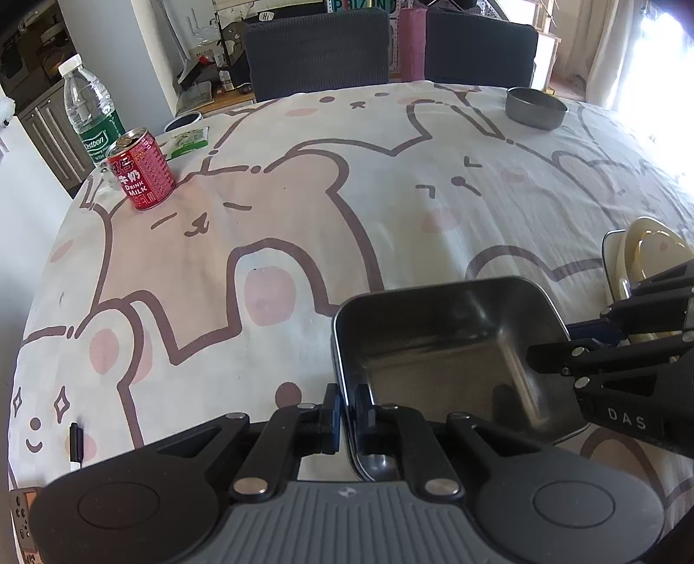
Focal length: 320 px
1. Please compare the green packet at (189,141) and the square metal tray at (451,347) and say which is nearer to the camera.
The square metal tray, I think.
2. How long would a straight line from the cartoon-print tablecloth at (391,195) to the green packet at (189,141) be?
roughly 329 millimetres
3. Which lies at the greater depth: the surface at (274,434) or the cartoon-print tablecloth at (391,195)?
the cartoon-print tablecloth at (391,195)
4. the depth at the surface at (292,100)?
Close to 436 millimetres.
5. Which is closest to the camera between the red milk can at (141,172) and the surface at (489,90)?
I'd say the red milk can at (141,172).
